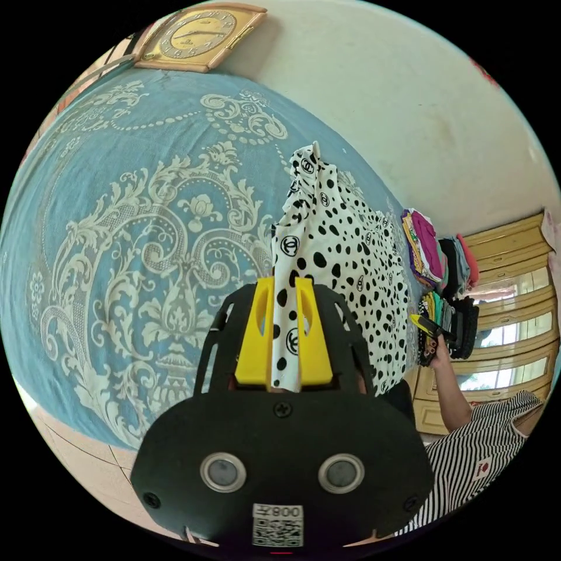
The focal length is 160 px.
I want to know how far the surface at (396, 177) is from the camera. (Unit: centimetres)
103.8 cm
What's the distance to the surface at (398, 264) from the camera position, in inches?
31.1 in
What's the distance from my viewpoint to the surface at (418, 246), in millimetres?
1013 mm
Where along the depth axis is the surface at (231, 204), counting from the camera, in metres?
0.335 m
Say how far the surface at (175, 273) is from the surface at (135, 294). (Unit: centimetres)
7.9 cm
